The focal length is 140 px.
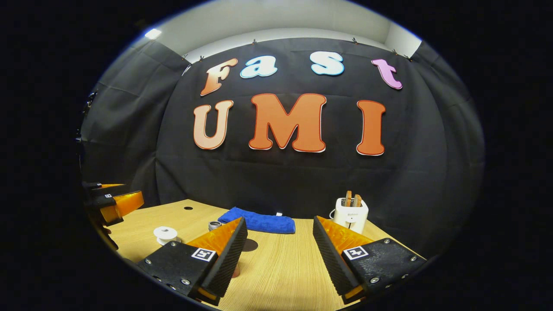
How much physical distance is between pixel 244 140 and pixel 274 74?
1.470 ft

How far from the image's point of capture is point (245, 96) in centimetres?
65.3

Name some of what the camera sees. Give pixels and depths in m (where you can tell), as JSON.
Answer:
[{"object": "dark round coaster", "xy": [249, 245], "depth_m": 0.386}, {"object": "teacup", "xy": [166, 234]}]

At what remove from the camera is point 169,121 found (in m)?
0.786

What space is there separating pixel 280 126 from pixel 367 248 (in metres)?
0.590

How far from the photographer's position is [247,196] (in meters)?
0.664

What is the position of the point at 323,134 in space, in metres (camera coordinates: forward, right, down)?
(0.563, 0.194, -0.119)

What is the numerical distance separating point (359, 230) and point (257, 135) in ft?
1.959

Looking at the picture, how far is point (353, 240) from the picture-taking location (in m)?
0.082

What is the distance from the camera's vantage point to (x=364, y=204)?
0.396 m

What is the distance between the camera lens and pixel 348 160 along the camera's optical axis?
542 millimetres

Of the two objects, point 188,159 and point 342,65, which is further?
point 188,159

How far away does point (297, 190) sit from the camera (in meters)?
0.609

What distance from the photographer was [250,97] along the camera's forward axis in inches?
25.36

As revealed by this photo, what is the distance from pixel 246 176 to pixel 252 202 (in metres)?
0.154

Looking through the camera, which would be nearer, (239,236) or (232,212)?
(239,236)

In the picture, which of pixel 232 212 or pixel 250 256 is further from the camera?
pixel 232 212

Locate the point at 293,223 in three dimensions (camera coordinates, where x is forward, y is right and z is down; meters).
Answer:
(0.542, 0.068, 0.316)
